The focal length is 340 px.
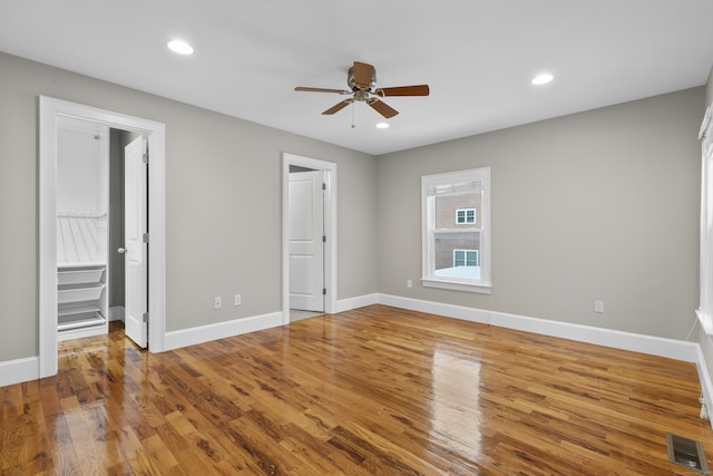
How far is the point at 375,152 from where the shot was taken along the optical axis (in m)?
5.74

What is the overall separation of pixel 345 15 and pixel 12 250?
10.0 ft

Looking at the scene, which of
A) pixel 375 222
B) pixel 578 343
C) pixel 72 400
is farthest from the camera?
pixel 375 222

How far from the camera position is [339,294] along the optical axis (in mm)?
5312

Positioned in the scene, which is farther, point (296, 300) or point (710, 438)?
point (296, 300)

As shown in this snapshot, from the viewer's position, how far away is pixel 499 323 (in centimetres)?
445

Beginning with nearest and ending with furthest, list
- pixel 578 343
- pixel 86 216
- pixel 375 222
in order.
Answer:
pixel 578 343
pixel 86 216
pixel 375 222

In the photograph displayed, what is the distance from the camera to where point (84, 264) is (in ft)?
13.6

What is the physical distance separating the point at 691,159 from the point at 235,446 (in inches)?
174

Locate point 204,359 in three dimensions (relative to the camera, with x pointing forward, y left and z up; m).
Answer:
(3.27, 1.45, -1.16)

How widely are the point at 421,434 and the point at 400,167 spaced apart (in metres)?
4.29

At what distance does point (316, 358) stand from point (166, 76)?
2.90 meters

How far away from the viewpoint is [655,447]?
1910 mm

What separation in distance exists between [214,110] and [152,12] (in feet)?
5.62

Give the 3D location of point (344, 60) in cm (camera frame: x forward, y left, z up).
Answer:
(272, 9, 141)

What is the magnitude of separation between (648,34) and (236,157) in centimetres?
385

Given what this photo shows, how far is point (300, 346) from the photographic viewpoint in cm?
368

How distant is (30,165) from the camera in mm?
2742

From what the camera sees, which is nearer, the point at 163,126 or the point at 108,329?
the point at 163,126

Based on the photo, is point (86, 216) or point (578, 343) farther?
point (86, 216)

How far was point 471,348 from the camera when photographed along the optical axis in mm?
3594

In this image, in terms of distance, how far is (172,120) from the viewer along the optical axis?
3539 mm

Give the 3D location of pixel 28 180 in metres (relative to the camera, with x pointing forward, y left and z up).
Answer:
(2.74, 2.62, 0.46)
